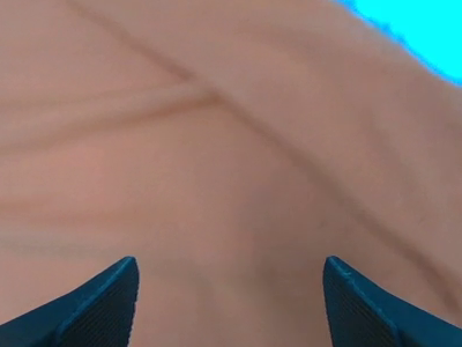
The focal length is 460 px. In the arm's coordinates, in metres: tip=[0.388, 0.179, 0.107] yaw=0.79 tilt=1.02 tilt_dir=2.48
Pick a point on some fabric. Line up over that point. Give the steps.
Fabric: at (83, 110)
Where the gripper would land: (266, 268)
Offset right in the picture ≈ -0.108 m
Offset up in the picture ≈ 0.092 m
Picture right, in the arm's axes = (cos(yaw), sin(yaw)) = (cos(0.79), sin(0.79)) = (0.704, 0.710)
Picture up, in the arm's axes = (-sin(yaw), cos(yaw)) = (-0.710, 0.704)
Move = offset right × picture right + offset up × picture up = -0.108 × (0.704, 0.710) + 0.092 × (-0.710, 0.704) = (-0.141, -0.012) m
Goal = tip + move = (0.388, 0.179) + (-0.141, -0.012) = (0.247, 0.167) m
Distance to move = √((-0.141)² + (-0.012)²) = 0.142 m
Lined up to begin with (within 0.02 m)? 0.142 ≥ 0.02, so no
